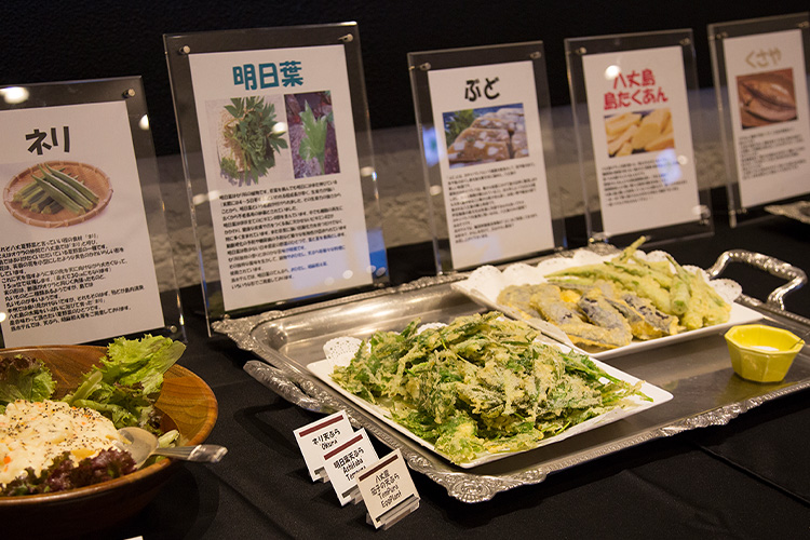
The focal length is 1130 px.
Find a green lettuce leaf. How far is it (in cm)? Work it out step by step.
Pixel: (129, 380)
Opposite edges: (96, 409), (177, 341)
Span in pixels = sqrt((177 - 96)**2 + (409 - 341)**2) = 106 px
Physical span ~ 9.5 cm
Depth = focal length * physical span / span in pixels = 1130 * 9.5 / 106 = 101.3 cm
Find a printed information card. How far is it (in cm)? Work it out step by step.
Pixel: (282, 172)
Opposite edges: (265, 51), (299, 297)
Span in pixels = sqrt((299 - 265)**2 + (297 - 51)**2) = 248 px
Physical span ~ 30.6 cm
Depth = focal length * physical span / span in pixels = 1130 * 30.6 / 248 = 139.4 cm
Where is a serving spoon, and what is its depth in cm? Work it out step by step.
Pixel: (149, 448)
Opposite edges: (120, 444), (224, 455)
Span in pixels = sqrt((224 - 120)**2 + (455 - 444)**2) = 105 px
Physical span ~ 8.7 cm
Depth = focal length * physical span / span in pixels = 1130 * 8.7 / 105 = 93.6 cm
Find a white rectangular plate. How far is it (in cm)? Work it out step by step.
Pixel: (569, 432)
Opposite edges: (310, 367), (666, 400)
Span in pixels = sqrt((666 - 310)**2 + (400 - 367)**2) = 358 px
Physical span ~ 34.5 cm
Depth = focal length * physical span / span in pixels = 1130 * 34.5 / 358 = 108.9 cm
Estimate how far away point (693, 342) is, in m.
1.28
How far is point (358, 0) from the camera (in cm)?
160.0
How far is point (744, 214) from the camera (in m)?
1.79
